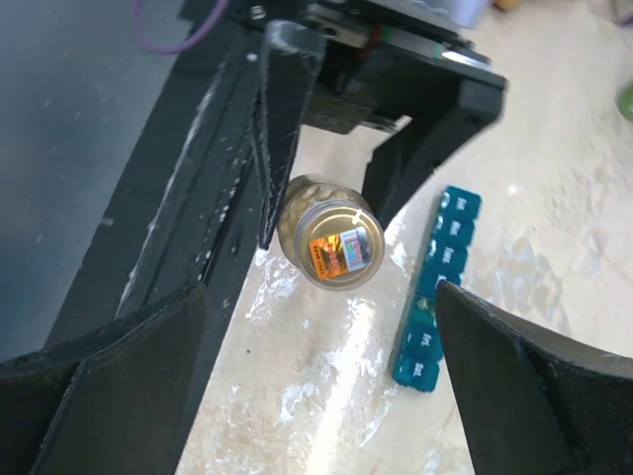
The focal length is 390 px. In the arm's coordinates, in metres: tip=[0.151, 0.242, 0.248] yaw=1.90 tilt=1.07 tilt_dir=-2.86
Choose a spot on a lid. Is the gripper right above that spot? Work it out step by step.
Lid: pixel (339, 237)
Going straight down, the gripper lands at: (316, 294)
Error right in the picture ~ 0.009 m
Error up in the picture ~ 0.023 m
Picture right, in the arm's axes = (cos(yaw), sin(yaw)) = (cos(1.90), sin(1.90)) = (-0.323, 0.946)
Picture up, in the arm's axes = (-sin(yaw), cos(yaw)) = (-0.946, -0.323)
Move = error right * picture right + error up * picture up = 0.009 * (-0.323, 0.946) + 0.023 * (-0.946, -0.323) = (-0.025, 0.001) m
New position = tip + move = (0.151, 0.242) + (-0.025, 0.001) = (0.126, 0.243) m
Length of the move = sqrt((-0.025)**2 + 0.001**2) = 0.025 m
Lined up (within 0.02 m)? 0.025 >= 0.02, so no
